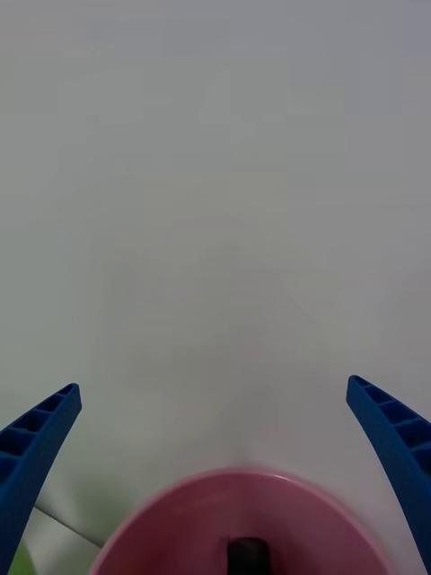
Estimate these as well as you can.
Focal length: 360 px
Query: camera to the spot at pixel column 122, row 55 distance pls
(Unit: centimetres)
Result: 18.3 cm.
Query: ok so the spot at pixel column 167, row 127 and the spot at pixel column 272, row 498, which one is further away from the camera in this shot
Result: The spot at pixel column 272, row 498.
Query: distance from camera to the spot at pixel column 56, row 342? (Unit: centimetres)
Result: 30.2 cm.
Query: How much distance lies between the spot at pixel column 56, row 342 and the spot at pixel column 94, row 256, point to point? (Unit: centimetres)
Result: 10.6 cm.
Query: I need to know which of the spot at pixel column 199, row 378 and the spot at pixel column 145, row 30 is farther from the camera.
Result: The spot at pixel column 199, row 378.
